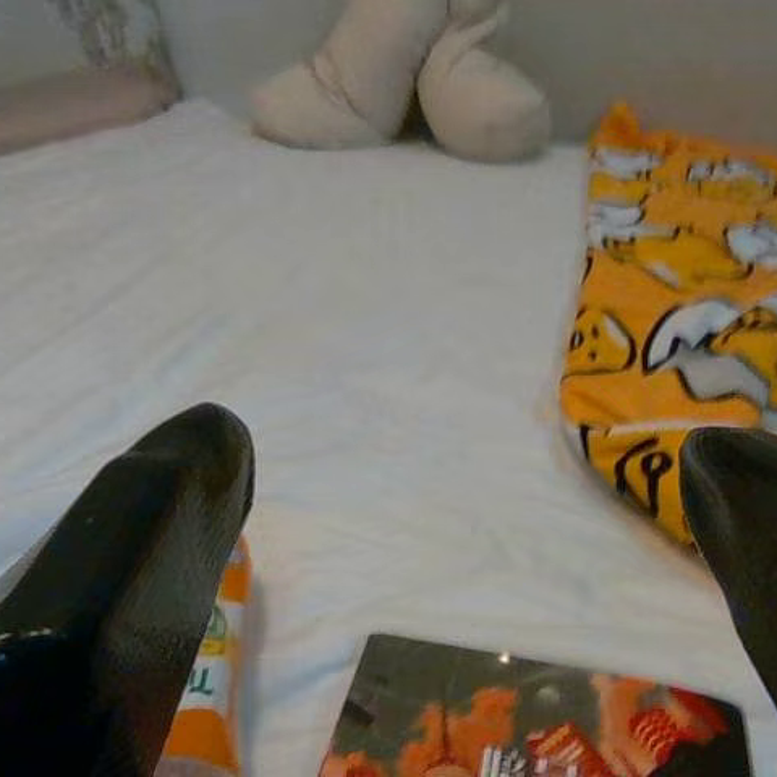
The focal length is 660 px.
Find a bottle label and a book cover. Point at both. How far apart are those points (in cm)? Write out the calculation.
Bottle label: at (211, 688), depth ≈ 21.7 cm
Book cover: at (549, 730), depth ≈ 23.2 cm
Offset across the image ≈ 11.7 cm
Depth offset = 23.2 − 21.7 = 1.5 cm
Total distance = √(offset across the image² + depth offset²) = √(11.7² + 1.5²) = 11.8 cm
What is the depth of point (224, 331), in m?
0.50
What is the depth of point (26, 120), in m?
0.92
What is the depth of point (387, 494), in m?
0.36
